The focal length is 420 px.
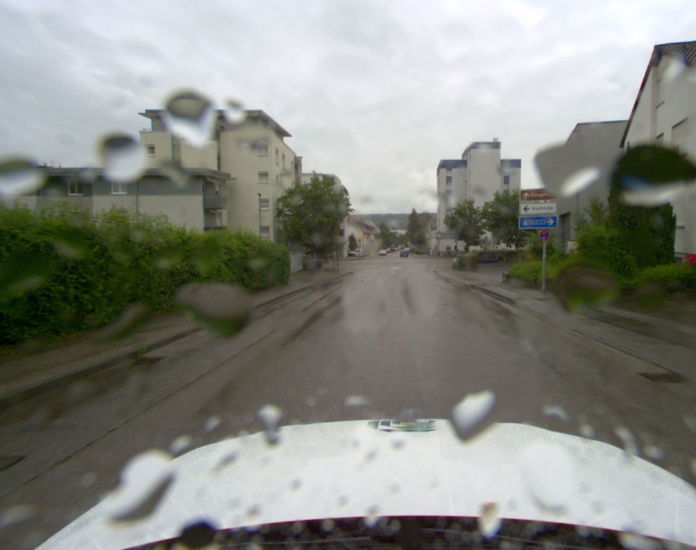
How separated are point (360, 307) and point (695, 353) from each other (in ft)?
28.0

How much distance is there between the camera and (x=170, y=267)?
12.1 m

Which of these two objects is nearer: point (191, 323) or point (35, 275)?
point (35, 275)

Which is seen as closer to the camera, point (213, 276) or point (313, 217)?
point (213, 276)

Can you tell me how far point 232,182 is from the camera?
144 ft

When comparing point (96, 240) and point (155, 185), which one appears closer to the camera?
point (96, 240)

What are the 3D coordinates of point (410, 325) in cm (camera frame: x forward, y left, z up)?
(943, -146, -111)

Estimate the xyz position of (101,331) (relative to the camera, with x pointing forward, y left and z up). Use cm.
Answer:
(928, 495, -111)

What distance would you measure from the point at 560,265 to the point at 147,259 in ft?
50.4

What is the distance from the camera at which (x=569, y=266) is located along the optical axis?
678 inches

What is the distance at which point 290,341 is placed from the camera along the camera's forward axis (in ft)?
26.4

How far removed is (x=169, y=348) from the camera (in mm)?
7943

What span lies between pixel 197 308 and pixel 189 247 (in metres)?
1.78

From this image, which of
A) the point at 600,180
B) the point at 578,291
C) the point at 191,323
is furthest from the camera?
the point at 600,180

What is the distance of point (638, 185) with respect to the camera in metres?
14.0

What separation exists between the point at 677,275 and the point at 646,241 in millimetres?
2110

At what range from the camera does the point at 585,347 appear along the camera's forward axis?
269 inches

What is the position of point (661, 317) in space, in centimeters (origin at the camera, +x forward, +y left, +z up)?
(907, -731, -98)

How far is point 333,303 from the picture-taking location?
1435 cm

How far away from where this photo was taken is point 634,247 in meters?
13.4

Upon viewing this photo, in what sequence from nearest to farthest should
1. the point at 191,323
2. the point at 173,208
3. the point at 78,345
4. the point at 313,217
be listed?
the point at 78,345 → the point at 191,323 → the point at 173,208 → the point at 313,217

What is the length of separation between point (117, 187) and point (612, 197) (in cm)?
3727

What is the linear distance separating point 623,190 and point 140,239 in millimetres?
15891
